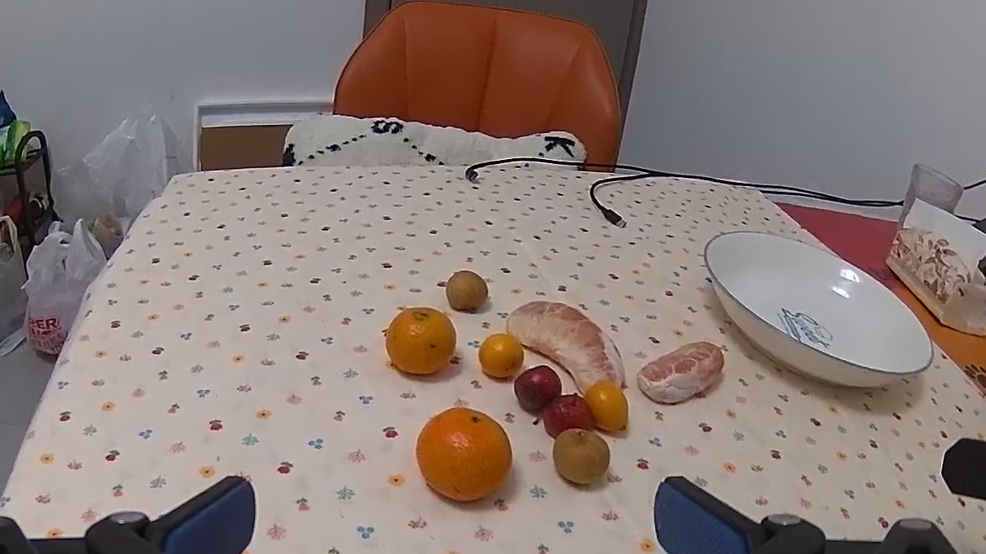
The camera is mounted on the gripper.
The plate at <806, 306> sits 46 centimeters from the camera.
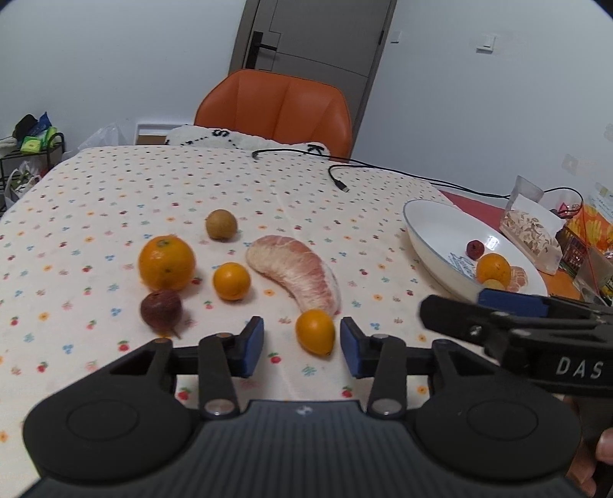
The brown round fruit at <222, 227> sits 23 centimeters from the camera.
